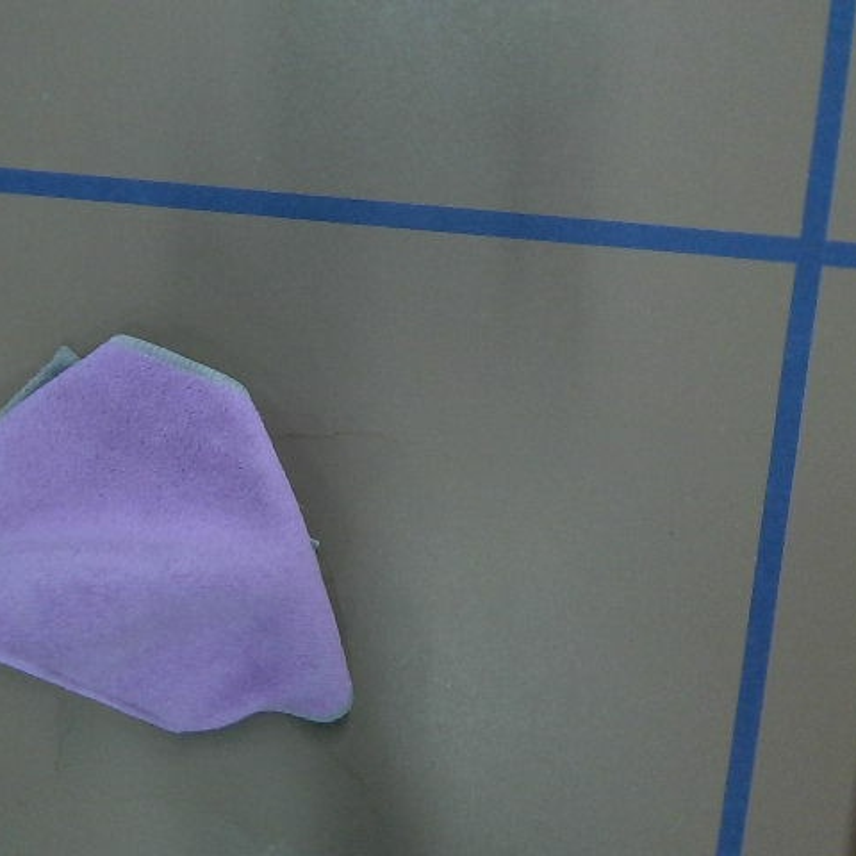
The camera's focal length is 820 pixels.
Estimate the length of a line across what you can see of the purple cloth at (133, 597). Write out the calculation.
True size: about 16.0 cm
Endpoints: (61, 354), (174, 732)
Size in pixels = sqrt((174 - 61)^2 + (732 - 354)^2) = 395 px
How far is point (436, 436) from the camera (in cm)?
33.9
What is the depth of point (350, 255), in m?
0.34
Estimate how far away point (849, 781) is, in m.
0.34
